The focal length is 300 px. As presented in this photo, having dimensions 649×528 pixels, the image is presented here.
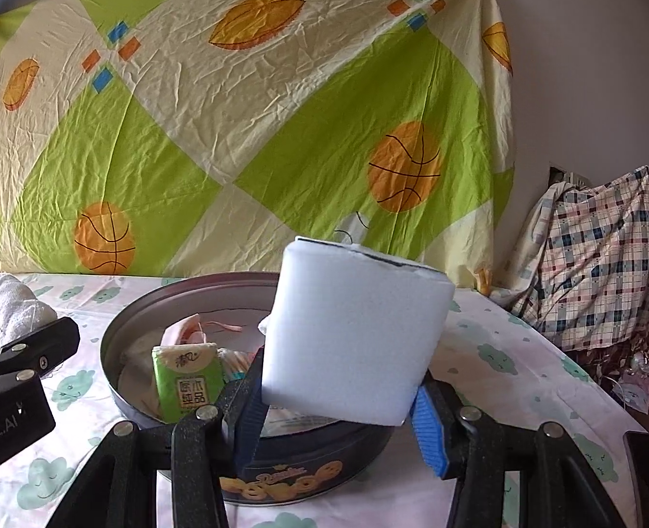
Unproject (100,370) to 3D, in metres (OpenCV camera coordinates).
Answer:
(-0.241, 0.109, 0.234)

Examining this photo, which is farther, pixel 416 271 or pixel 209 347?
pixel 209 347

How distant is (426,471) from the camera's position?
6.53 inches

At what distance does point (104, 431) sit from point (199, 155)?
0.40 metres

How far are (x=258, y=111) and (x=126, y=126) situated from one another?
230 millimetres

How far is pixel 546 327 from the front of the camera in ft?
1.59

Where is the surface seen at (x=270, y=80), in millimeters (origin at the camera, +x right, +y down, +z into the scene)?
(-87, -291, 399)

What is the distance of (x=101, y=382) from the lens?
218mm

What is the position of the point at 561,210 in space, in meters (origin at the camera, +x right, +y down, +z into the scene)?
(0.504, -0.124, 0.477)

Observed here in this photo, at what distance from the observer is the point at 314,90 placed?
40.8 centimetres

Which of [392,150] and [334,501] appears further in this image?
[392,150]

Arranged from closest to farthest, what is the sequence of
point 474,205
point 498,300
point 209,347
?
point 209,347, point 474,205, point 498,300

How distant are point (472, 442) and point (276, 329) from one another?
0.215 feet

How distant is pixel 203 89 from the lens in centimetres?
38.3

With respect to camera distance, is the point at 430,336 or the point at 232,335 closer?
the point at 430,336

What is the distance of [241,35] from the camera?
36.2 centimetres

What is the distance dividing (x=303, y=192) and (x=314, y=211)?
0.04 m

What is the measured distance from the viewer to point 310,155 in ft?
1.52

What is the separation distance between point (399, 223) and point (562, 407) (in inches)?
15.49

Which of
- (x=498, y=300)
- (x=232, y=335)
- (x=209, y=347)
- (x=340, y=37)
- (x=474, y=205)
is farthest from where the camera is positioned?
(x=498, y=300)

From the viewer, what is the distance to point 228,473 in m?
0.06

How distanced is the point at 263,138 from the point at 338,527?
0.47 metres

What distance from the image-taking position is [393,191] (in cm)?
48.9
